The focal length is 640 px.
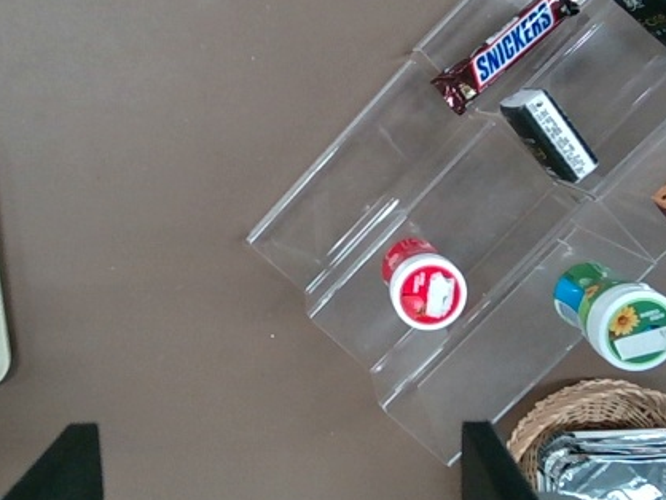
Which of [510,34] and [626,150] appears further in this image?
[626,150]

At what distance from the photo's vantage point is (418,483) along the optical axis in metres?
0.658

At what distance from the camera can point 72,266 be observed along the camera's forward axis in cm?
60.6

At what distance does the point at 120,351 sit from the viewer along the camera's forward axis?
0.625m

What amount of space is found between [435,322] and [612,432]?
29.3 cm

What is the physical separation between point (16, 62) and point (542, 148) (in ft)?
1.516

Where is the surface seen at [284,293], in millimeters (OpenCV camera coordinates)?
(-47, 42, 614)

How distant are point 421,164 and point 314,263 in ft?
0.449

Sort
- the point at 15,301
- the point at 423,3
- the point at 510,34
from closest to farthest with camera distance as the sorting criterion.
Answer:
1. the point at 510,34
2. the point at 423,3
3. the point at 15,301

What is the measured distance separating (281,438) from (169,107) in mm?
342

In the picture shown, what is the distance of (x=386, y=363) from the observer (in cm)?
56.0

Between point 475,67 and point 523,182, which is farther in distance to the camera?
point 523,182

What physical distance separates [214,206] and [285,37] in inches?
6.67

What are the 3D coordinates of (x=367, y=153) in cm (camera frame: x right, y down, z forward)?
(3.2, -8.9, 58.2)

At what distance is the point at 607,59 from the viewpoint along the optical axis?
1.843 ft

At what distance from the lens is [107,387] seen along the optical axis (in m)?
0.633

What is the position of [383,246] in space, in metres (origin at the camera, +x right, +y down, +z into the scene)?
(0.043, -0.004, 0.541)

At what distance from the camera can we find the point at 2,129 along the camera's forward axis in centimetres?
57.7

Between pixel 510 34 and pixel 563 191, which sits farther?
pixel 563 191

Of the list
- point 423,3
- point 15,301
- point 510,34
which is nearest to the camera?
point 510,34

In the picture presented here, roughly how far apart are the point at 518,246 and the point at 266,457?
0.326 m

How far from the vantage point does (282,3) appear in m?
0.553

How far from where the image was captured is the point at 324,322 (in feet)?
1.958
